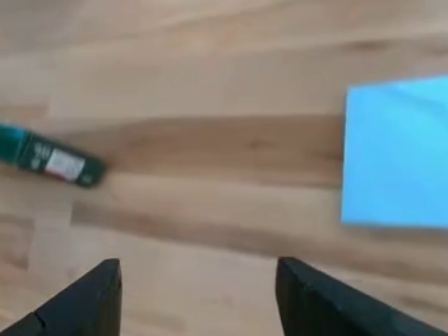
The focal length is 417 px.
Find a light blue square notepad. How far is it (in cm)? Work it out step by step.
Position in the image: (433, 153)
Endpoints: (430, 228), (434, 76)
Size in pixels = √((434 − 430)² + (228 − 76)²) = 152 px
True size ≈ 7.6 cm
Distance from the camera = focal length × true size ÷ size in pixels = 417 × 7.6 ÷ 152 = 20.8 cm
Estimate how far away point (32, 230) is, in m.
0.352
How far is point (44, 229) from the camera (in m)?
0.345
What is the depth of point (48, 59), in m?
0.367
